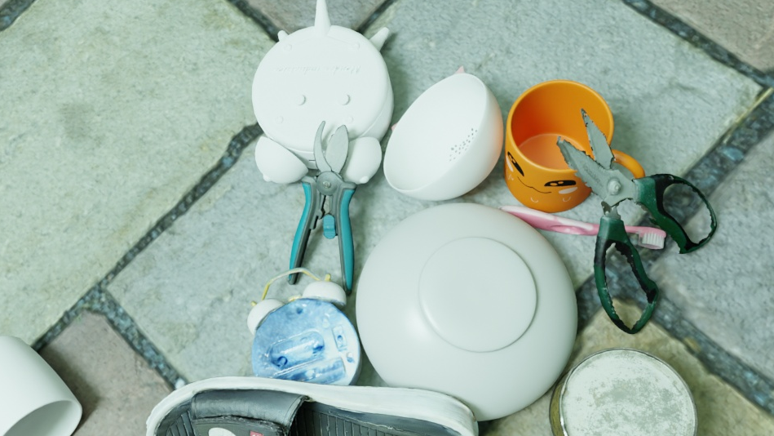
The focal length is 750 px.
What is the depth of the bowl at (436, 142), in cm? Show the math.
Edge pixels: (458, 68), (458, 197)
Physical size across the line of sight ≈ 10.9 cm
Size in the image = 197 - 68 = 129 px
Distance from the camera = focal length · physical size / size in the image = 750 · 10.9 / 129 = 63.4 cm
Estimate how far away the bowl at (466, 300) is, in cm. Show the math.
Edge pixels: (355, 312), (577, 312)
Physical size across the line of sight ≈ 17.2 cm
Size in the image = 577 - 355 = 222 px
Distance from the camera = focal length · physical size / size in the image = 750 · 17.2 / 222 = 58.1 cm
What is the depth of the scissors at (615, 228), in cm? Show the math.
Edge pixels: (556, 140), (699, 248)
Physical size across the line of sight ≈ 13.2 cm
Size in the image = √((699 - 556)² + (248 - 140)²) = 179 px
Distance from the camera = focal length · physical size / size in the image = 750 · 13.2 / 179 = 55.3 cm
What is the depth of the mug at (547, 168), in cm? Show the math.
Edge pixels: (503, 169), (613, 120)
Physical size across the line of sight ≈ 9.7 cm
Size in the image = √((613 - 503)² + (169 - 120)²) = 120 px
Distance from the camera = focal length · physical size / size in the image = 750 · 9.7 / 120 = 60.6 cm
